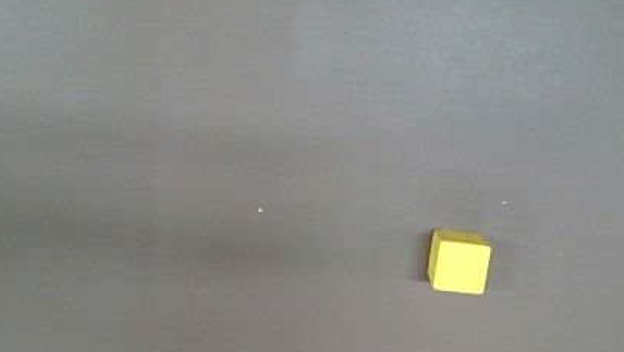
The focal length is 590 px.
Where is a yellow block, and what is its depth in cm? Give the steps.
Pixel: (458, 255)
Edge pixels: (455, 292), (463, 231)
Span in pixels = sqrt((463 - 455)**2 + (292 - 231)**2) = 62 px
True span ~ 6.0 cm
Depth = focal length * true span / span in pixels = 590 * 6.0 / 62 = 57.1 cm
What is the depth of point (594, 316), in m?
0.620
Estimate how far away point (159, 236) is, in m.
0.617
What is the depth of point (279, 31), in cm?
55.4
